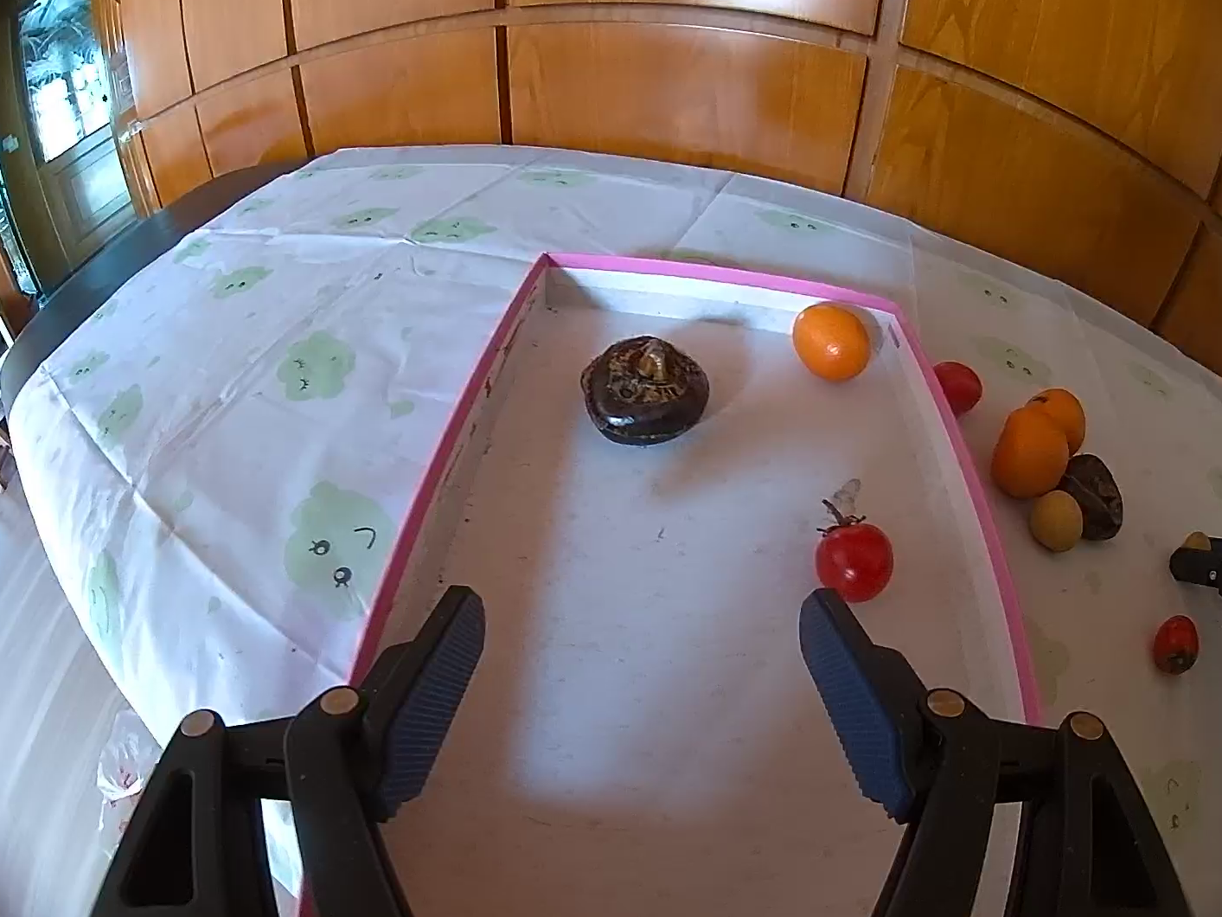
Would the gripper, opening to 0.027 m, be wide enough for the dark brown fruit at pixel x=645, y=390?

no

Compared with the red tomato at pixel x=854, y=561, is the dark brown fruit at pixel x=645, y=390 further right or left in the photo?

left

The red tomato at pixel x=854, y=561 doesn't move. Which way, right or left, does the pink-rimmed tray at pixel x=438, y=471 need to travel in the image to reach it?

right

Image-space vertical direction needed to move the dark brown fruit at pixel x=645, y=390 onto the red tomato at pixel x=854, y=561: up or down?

down

